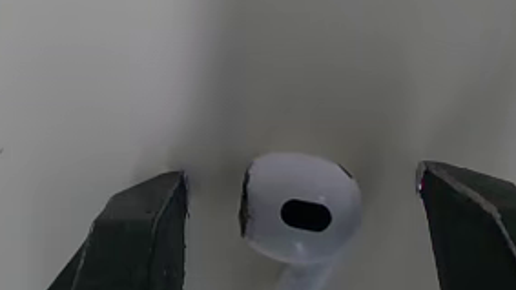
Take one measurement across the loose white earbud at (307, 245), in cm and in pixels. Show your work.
True size: about 1.3 cm
Edge pixels: (250, 245), (345, 245)
Apparent size = 345 - 250 = 95 px
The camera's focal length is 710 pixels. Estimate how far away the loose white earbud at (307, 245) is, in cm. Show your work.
Distance from the camera = focal length * true size / apparent size = 710 * 1.3 / 95 = 9.7 cm
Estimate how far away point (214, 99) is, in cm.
10.0
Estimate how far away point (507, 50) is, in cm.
9.8
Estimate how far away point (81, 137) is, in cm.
10.2
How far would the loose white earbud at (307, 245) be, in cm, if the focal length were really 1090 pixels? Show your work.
Distance from the camera = focal length * true size / apparent size = 1090 * 1.3 / 95 = 14.9 cm
